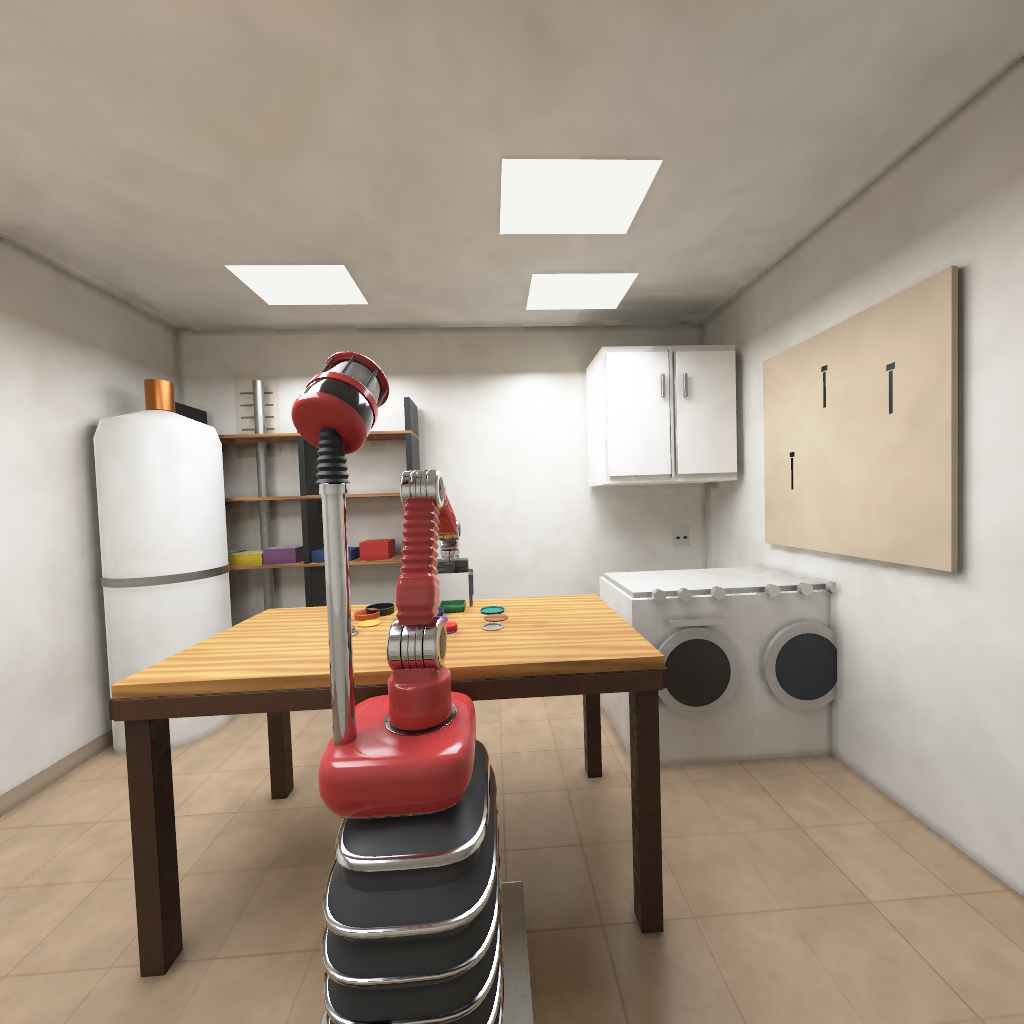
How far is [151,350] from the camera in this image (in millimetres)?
2746

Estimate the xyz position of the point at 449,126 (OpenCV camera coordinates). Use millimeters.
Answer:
(-222, -1370, 1424)

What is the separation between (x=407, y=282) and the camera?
242.2 cm

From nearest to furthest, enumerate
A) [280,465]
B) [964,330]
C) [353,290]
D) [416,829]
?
[416,829]
[964,330]
[353,290]
[280,465]

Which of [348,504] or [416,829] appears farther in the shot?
[348,504]

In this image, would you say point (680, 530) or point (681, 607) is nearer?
point (681, 607)

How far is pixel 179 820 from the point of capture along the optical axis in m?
1.769

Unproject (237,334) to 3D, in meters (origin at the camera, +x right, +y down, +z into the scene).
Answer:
(-2.048, -1.324, 2.988)

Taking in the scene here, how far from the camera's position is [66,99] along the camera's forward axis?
4.224 ft

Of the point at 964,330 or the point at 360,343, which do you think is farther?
the point at 360,343

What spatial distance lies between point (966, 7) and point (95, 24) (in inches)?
94.82

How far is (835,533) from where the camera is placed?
195.1 cm

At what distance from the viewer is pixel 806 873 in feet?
4.689

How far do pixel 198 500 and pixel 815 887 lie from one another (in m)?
3.398

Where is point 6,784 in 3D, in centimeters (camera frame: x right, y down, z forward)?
(-234.6, 126.5, 185.9)

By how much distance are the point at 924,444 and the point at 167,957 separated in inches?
120.90

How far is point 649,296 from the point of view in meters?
2.691

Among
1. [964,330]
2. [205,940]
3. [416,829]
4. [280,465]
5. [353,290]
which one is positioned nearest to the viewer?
[416,829]

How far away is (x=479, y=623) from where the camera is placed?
1.591m

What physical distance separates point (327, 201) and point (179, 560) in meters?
2.075

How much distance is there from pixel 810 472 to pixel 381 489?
2743mm

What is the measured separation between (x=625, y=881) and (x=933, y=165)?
113.20 inches

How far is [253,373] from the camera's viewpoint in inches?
118.18
